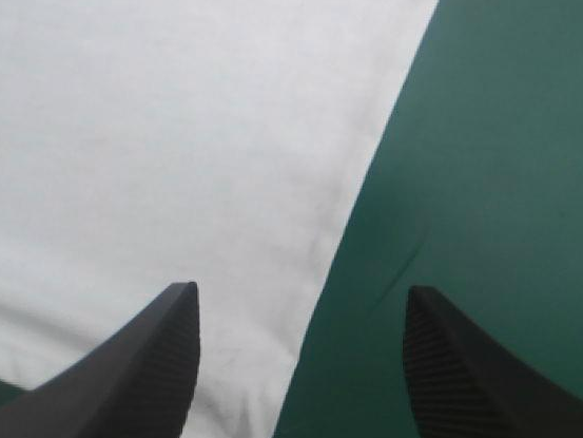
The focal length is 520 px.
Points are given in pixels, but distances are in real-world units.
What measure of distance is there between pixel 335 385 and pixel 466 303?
0.069 meters

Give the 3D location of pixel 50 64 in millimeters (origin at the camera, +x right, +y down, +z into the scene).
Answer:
(-101, -64, 217)

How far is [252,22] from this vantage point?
209 millimetres

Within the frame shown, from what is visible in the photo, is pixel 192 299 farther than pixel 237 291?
No

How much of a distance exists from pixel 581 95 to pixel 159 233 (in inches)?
7.32

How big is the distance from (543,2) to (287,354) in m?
0.182

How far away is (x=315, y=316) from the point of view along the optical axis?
0.772 ft

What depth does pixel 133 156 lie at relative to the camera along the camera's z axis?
0.738 ft

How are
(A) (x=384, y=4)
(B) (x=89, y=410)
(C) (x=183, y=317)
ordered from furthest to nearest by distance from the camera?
(A) (x=384, y=4)
(C) (x=183, y=317)
(B) (x=89, y=410)

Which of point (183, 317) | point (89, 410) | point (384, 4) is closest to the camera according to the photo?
point (89, 410)

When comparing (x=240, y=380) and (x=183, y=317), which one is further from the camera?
(x=240, y=380)

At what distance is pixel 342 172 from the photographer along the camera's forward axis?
0.221m

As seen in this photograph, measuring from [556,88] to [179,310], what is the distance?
18.1 cm

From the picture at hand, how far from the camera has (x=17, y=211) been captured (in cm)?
23.2

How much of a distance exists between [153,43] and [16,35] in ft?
0.187

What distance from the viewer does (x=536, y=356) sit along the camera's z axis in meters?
0.229

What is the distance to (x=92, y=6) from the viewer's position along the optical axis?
0.210m

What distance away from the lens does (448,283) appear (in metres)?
0.228

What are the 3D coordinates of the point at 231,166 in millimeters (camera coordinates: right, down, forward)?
(-26, -23, 224)

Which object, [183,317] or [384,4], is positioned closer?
[183,317]

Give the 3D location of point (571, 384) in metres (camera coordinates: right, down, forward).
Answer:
(0.120, 0.071, 0.230)

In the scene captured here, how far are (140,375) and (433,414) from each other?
0.056 metres

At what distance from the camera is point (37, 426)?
0.068 metres
